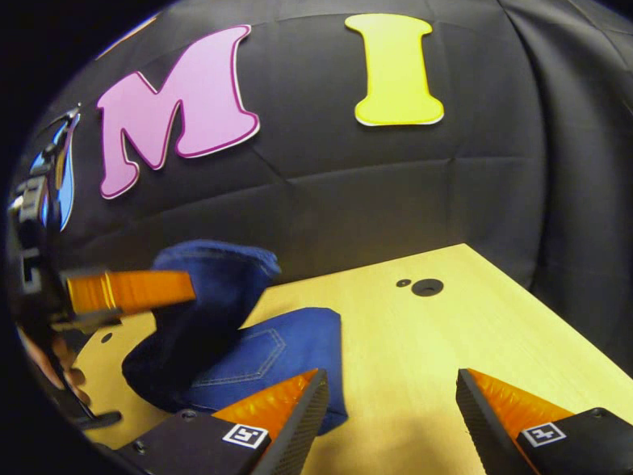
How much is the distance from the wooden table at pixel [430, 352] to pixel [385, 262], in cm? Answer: 29.1 centimetres
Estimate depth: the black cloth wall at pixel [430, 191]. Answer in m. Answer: 0.464 metres
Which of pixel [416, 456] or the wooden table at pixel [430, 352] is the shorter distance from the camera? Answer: Pixel [416, 456]
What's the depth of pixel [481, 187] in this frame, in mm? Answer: 454 millimetres
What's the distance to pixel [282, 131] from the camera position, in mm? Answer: 416 millimetres
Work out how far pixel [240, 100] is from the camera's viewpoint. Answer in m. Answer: 0.387 metres
